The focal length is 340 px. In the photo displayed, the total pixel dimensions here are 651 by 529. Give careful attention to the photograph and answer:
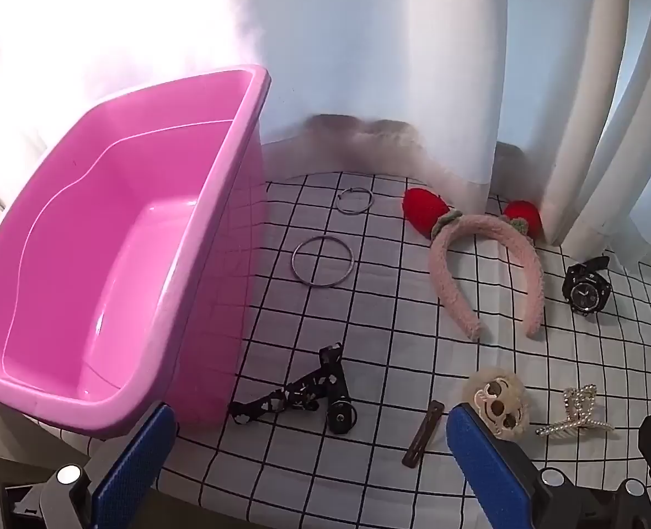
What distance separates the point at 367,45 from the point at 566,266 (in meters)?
0.377

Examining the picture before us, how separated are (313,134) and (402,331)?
0.925 feet

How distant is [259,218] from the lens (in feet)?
1.294

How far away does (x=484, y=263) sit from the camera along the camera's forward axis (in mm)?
381

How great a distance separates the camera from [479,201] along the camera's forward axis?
15.29 inches

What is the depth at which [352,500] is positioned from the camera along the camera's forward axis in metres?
0.241

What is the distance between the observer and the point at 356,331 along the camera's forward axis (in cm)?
33.9

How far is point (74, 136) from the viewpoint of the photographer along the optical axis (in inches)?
11.99

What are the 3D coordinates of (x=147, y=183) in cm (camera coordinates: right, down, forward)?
(-25.1, -12.2, 43.0)

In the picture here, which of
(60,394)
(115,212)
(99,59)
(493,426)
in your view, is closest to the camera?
(493,426)

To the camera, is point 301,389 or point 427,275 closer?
point 301,389

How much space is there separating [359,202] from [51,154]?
0.389 m

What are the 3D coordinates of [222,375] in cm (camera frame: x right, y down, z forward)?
(-8.8, 9.3, 27.0)

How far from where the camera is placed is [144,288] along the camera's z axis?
14.77 inches

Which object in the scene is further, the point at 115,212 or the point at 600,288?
the point at 115,212

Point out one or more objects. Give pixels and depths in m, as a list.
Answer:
- black watch (586,287): 0.316 m
- brown hair clip (422,434): 0.273 m
- empty pink tub (107,272): 0.381 m
- fluffy sloth-face clip (495,402): 0.252 m
- black patterned clip (307,398): 0.281 m

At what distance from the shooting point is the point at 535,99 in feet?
1.048

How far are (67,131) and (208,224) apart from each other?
30.0 cm
